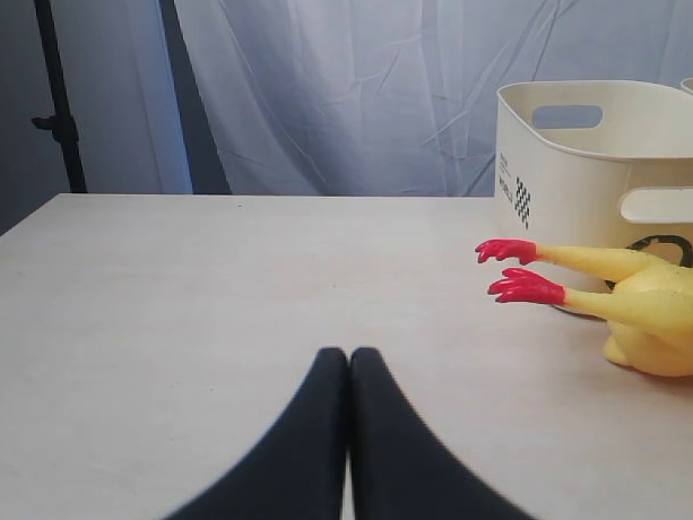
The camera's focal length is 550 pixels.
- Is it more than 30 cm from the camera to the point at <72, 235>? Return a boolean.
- true
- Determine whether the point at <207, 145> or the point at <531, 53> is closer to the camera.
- Between the point at <207, 145> and the point at <531, 53>, the lens is nearest to the point at <531, 53>.
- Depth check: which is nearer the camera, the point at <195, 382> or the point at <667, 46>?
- Measured from the camera, the closer of the point at <195, 382> and the point at <667, 46> is the point at <195, 382>.
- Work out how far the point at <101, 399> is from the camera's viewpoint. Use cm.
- The distance from the camera to the point at <101, 399> is 39.8 cm.
